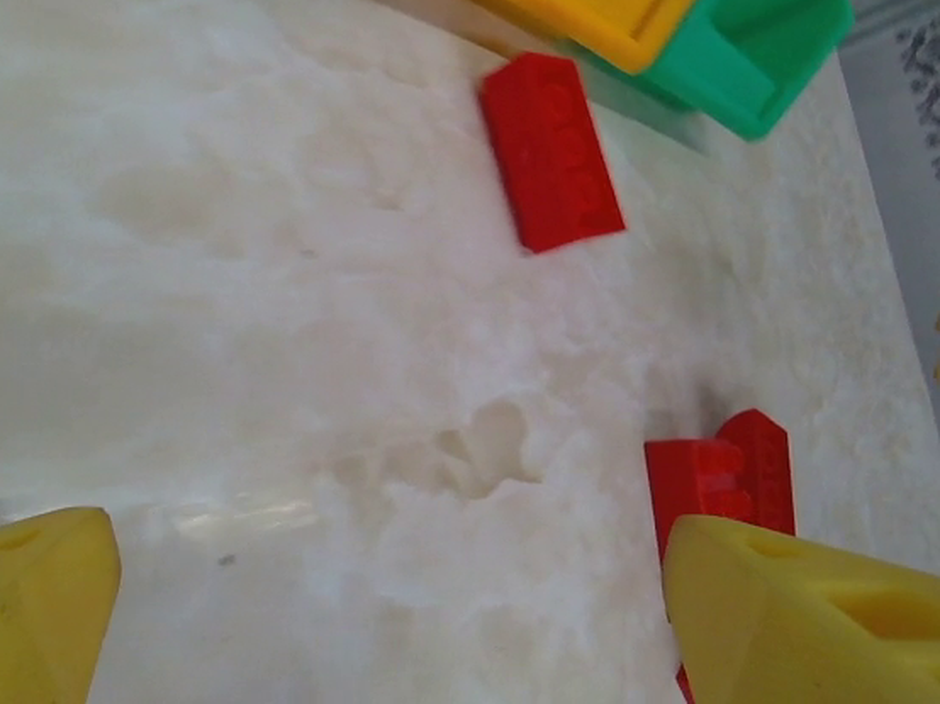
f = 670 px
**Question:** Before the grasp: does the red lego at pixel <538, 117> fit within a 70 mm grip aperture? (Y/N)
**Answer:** Y

